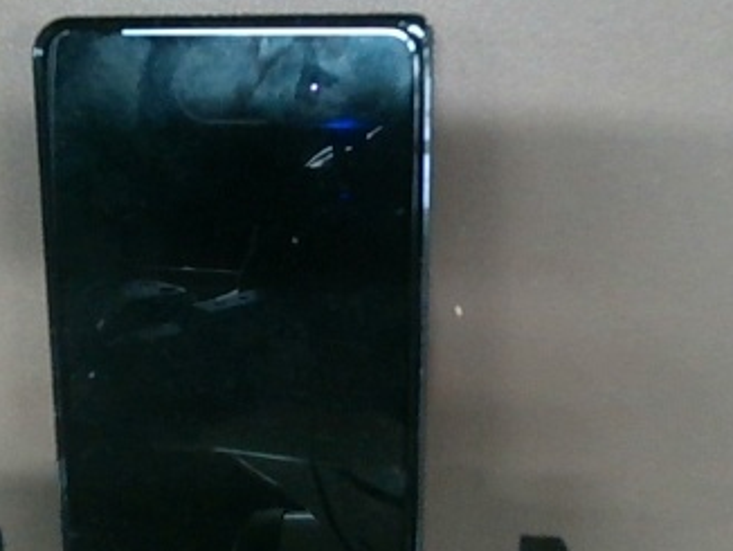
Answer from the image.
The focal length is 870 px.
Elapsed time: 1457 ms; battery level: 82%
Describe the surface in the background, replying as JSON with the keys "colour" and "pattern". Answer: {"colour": "greyish brown", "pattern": "plain"}
How far off is the phone near (x=237, y=369) from whoever took this picture in mm? Digits only. Answer: 163
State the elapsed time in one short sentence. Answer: The elapsed time is 1457 ms.
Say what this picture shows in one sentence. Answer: A glossy black, phone-like rectangular device with rounded corners and reflections on its front is seen against a plain greyish-brown surface.
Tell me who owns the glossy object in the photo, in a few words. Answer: Can't tell from the photo.
What's the depth to the spot at (x=189, y=475) in mm? Digits only. Answer: 168
distance from camera to the spot at (x=477, y=219) in mm? Digits only. Answer: 167
